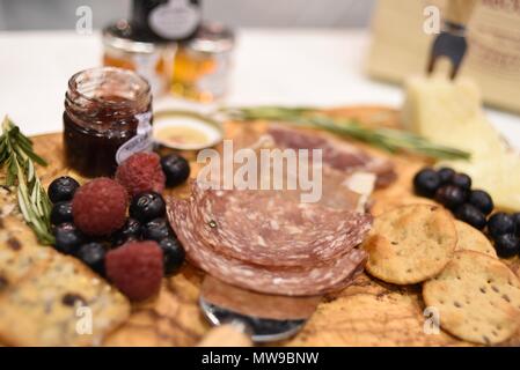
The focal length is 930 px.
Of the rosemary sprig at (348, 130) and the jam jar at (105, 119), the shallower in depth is the jam jar.
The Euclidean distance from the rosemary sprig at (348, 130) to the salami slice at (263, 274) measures sixteen centimetres.
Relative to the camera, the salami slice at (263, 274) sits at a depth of forty-one centimetres.
